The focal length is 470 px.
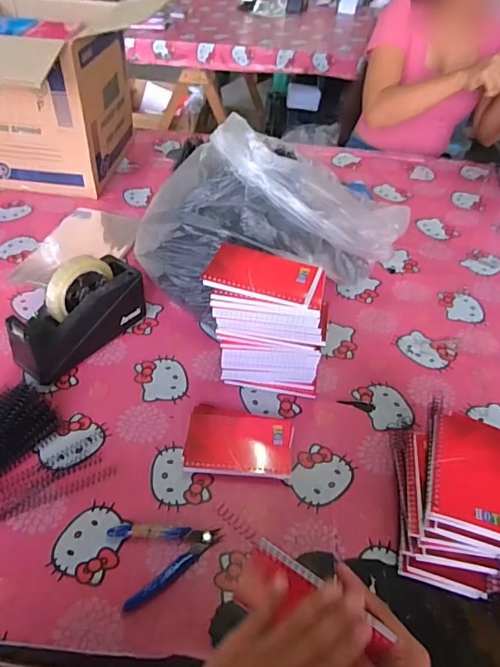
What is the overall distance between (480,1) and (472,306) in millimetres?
822

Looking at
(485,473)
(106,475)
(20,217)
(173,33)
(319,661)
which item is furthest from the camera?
(173,33)

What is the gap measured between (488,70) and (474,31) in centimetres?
24.0

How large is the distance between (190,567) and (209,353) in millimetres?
322

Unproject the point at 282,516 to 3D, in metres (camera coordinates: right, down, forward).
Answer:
(0.037, 0.221, 0.557)

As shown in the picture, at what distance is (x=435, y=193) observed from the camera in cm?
119.4

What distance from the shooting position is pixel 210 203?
70.7cm

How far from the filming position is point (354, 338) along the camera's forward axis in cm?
78.9

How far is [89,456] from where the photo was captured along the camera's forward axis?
0.592 m

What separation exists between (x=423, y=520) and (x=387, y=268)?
553 millimetres

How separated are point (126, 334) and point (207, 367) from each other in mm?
154

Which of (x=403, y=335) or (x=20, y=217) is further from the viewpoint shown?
(x=20, y=217)

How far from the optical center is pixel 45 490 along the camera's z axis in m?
0.552

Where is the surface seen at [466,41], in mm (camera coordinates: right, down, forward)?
(541, -732, 1265)

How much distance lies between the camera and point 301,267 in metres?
0.617

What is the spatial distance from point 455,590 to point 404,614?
64mm

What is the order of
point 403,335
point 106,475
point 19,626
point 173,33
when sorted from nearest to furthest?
point 19,626 < point 106,475 < point 403,335 < point 173,33

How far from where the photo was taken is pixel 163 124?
2.343m

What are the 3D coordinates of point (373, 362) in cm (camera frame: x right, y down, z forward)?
(19.4, 4.8, 75.9)

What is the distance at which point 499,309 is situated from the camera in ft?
2.873

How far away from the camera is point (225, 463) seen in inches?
23.10

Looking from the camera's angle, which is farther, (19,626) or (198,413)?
(198,413)

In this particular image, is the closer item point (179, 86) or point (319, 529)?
point (319, 529)
